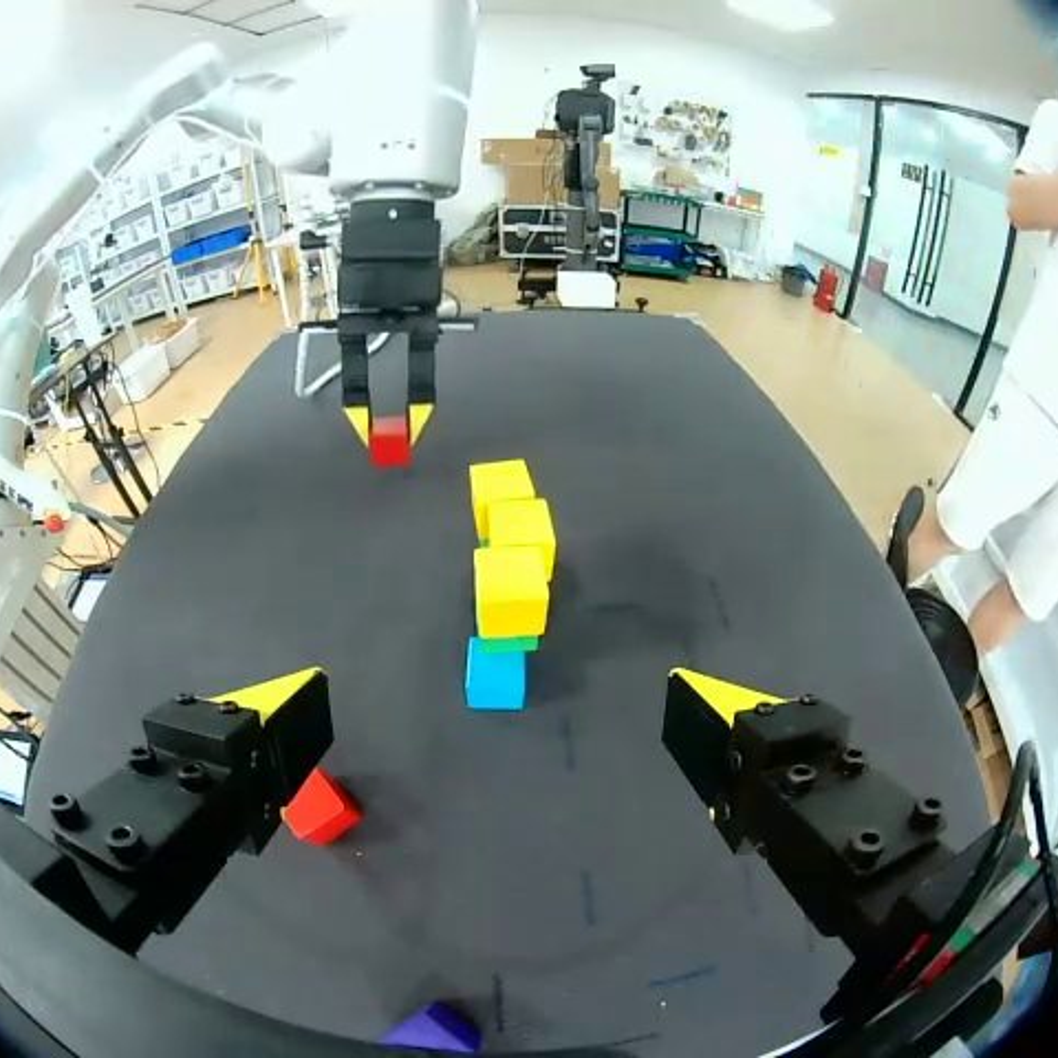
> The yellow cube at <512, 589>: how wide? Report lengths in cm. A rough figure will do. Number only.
3
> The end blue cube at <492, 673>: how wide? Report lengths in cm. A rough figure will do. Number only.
3
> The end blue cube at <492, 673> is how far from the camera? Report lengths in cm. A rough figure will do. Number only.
23
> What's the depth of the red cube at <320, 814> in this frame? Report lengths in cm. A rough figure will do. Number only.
17
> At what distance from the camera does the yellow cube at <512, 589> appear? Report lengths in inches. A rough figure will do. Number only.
8
